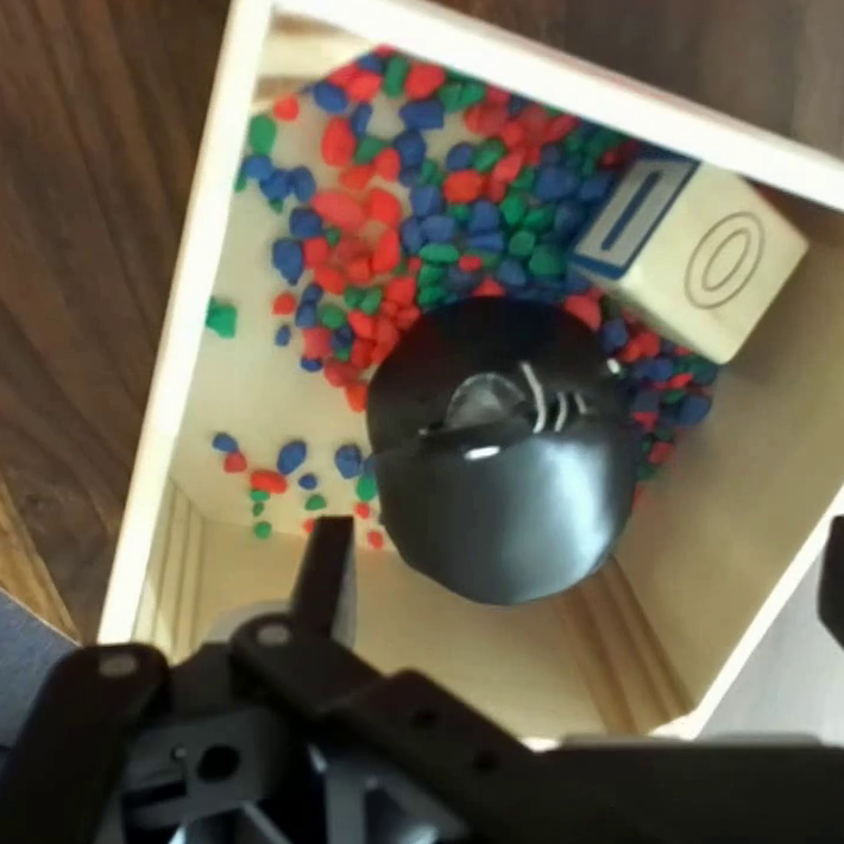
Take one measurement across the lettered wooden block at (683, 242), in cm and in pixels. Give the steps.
Physical size ≈ 3.8 cm
Edges: (613, 192), (769, 303)
Size in pixels = √((769 − 613)² + (303 − 192)²) = 191 px
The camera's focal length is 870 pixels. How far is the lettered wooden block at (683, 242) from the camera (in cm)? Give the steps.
Depth = focal length × physical size / size in pixels = 870 × 3.8 / 191 = 17.3 cm
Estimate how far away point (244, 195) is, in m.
0.175
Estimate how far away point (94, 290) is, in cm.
18.2
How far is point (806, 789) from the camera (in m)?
0.089
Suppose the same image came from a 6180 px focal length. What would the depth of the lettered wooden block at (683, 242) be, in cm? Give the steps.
Depth = focal length × physical size / size in pixels = 6180 × 3.8 / 191 = 123.0 cm
